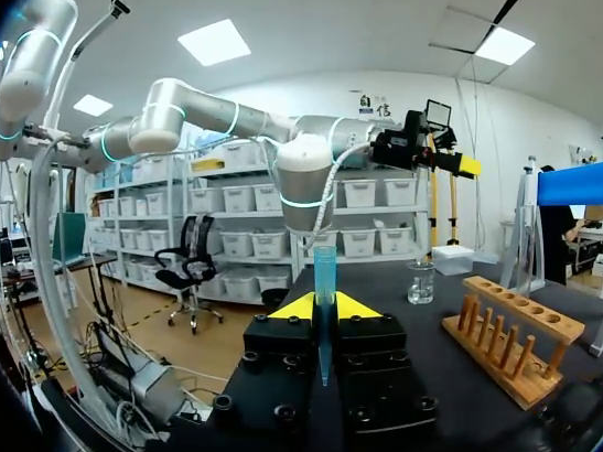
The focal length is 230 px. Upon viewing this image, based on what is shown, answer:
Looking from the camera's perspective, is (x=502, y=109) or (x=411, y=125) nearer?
(x=411, y=125)

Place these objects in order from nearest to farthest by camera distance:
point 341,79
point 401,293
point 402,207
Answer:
1. point 401,293
2. point 402,207
3. point 341,79

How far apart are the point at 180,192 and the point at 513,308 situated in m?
2.900

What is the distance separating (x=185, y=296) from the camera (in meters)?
2.354

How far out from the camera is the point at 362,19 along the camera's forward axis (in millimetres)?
1397

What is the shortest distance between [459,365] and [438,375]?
0.036 metres

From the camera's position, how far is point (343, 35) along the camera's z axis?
1.673m

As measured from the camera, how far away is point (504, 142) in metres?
1.992

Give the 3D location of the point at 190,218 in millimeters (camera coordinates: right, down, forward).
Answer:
(-1056, -53, 2025)

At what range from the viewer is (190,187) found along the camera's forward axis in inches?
103.00

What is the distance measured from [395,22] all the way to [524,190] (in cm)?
209.4

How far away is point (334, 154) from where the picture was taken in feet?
1.380

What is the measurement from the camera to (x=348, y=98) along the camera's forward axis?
2326mm

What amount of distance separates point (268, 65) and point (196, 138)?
1297 mm

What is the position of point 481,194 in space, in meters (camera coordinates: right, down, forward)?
(2.089, -0.338, 2.110)

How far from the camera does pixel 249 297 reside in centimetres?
209.9

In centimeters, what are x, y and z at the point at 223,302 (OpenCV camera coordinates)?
(-85.8, 83.1, 233.2)

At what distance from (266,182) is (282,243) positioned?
2.478ft

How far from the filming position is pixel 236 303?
232.7cm

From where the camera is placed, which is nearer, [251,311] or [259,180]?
[251,311]

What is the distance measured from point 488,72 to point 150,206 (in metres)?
4.480

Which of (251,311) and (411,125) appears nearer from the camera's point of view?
(411,125)

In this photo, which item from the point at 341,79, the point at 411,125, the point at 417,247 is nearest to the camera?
the point at 411,125
